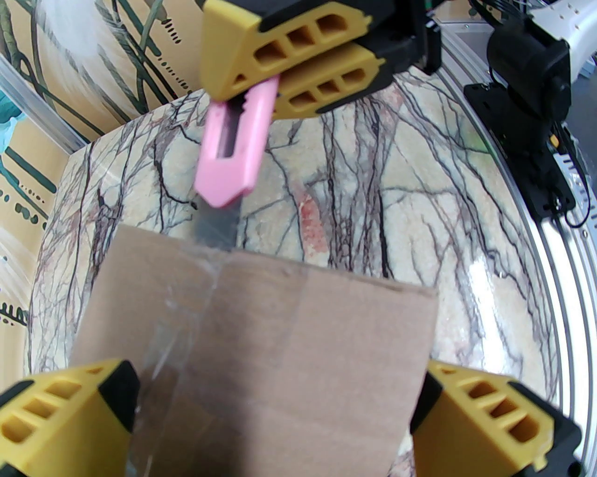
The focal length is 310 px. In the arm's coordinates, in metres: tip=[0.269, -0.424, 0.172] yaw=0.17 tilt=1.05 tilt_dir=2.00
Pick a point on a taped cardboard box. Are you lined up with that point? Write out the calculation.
Taped cardboard box: at (261, 336)
Spot straight below the gripper: (254, 372)
Gap right in the image ≈ 0.007 m
Gap up in the image ≈ 0.011 m
Image right, in the arm's axes = (cos(yaw), sin(yaw)) = (cos(0.17), sin(0.17)) = (0.986, 0.169)
Image up, in the arm's axes = (-sin(yaw), cos(yaw)) = (-0.169, 0.986)
Move = gap right × image right + gap up × image up = 0.007 × (0.986, 0.169) + 0.011 × (-0.169, 0.986) = (0.005, 0.012) m
Target = tip + move = (0.269, -0.424) + (0.005, 0.012) = (0.274, -0.412) m
Length of the move = √(0.005² + 0.012²) = 0.013 m
Lined up (within 0.02 m)? 0.013 < 0.02, so yes
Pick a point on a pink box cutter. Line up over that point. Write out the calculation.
Pink box cutter: at (228, 149)
Spot straight below the gripper: (254, 372)
Gap right in the image ≈ 0.000 m
Gap up in the image ≈ 0.074 m
Image right, in the arm's axes = (cos(yaw), sin(yaw)) = (cos(0.17), sin(0.17)) = (0.986, 0.169)
Image up, in the arm's axes = (-sin(yaw), cos(yaw)) = (-0.169, 0.986)
Move = gap right × image right + gap up × image up = 0.000 × (0.986, 0.169) + 0.074 × (-0.169, 0.986) = (-0.013, 0.073) m
Target = tip + move = (0.269, -0.424) + (-0.013, 0.073) = (0.256, -0.351) m
Length of the move = √((-0.013)² + 0.073²) = 0.074 m
Lined up before moving (within 0.02 m)? 0.074 ≥ 0.02, so no
